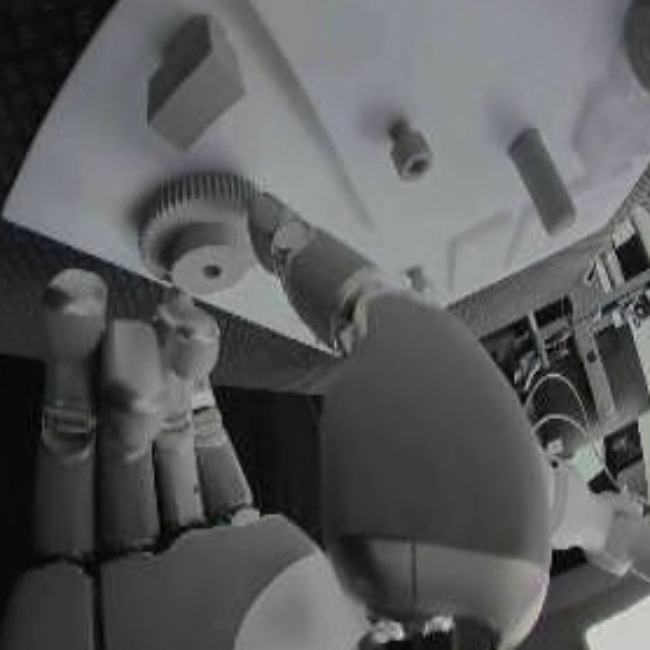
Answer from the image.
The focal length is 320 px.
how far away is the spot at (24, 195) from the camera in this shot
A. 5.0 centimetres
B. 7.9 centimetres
B
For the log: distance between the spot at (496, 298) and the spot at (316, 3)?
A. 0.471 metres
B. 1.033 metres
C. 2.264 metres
A
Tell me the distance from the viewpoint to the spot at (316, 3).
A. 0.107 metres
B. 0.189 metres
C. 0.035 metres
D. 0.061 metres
D
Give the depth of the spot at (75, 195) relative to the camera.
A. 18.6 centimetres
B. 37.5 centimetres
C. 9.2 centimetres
C
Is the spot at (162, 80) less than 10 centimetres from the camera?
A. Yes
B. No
A
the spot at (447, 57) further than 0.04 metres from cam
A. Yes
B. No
A
